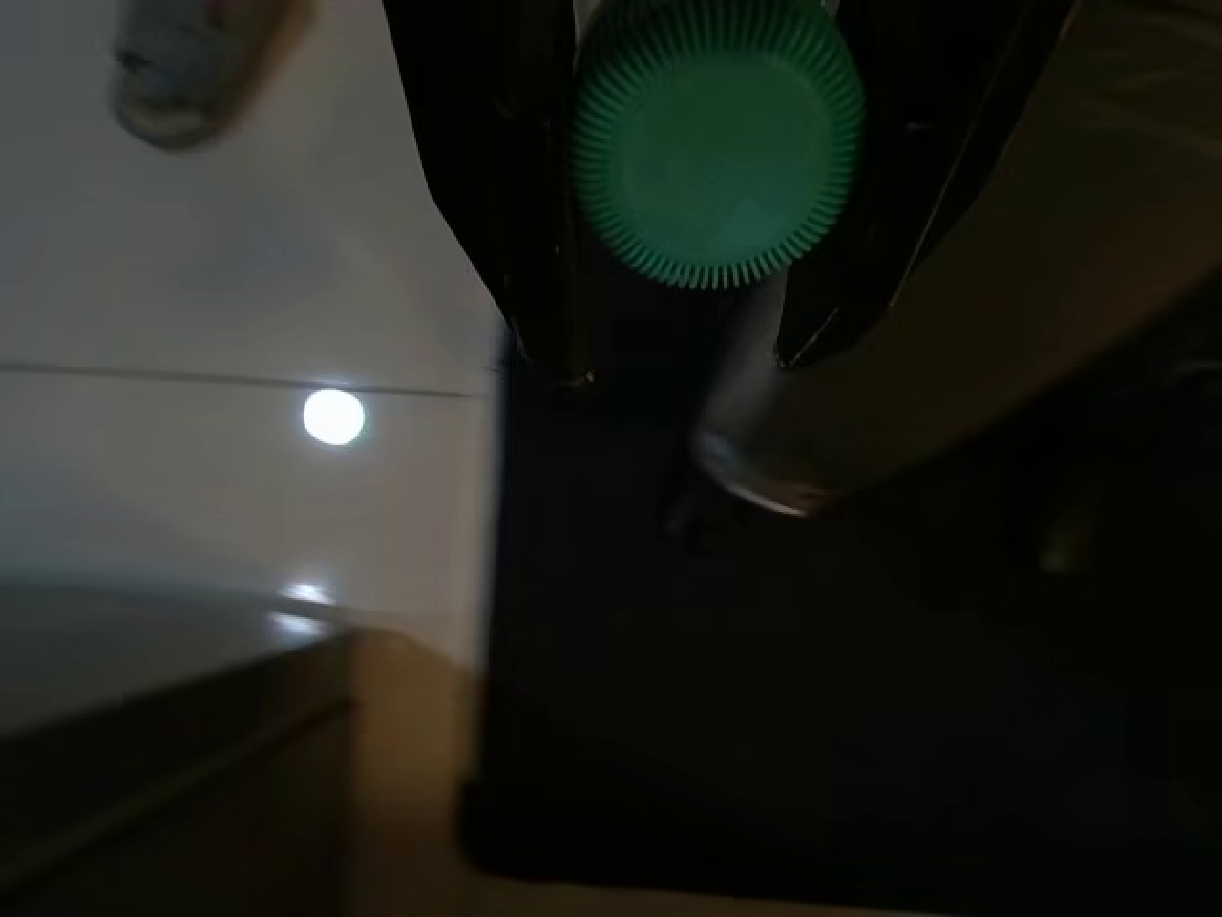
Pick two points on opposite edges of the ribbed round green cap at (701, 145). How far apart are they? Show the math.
Actual size ≈ 2.8 cm
Opposite edges: (571, 145), (860, 145)
Size in pixels = 860 - 571 = 289 px
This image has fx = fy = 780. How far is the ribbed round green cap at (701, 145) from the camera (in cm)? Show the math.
Depth = focal length × actual size / size in pixels = 780 × 2.8 / 289 = 7.6 cm
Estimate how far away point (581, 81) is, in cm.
7.3
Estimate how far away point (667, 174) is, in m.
0.08
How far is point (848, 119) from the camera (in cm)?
7.4
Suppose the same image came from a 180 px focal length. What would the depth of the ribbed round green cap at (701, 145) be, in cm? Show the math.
Depth = focal length × actual size / size in pixels = 180 × 2.8 / 289 = 1.7 cm
